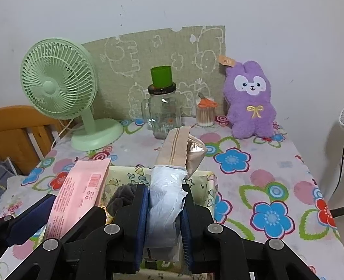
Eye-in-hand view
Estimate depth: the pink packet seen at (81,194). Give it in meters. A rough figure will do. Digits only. 0.14
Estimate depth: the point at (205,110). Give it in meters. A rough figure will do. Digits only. 0.54
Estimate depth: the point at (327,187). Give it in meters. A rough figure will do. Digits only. 0.74
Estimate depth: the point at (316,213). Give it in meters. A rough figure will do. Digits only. 0.27
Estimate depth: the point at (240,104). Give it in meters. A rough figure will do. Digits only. 0.49
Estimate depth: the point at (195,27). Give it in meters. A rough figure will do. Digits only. 0.50
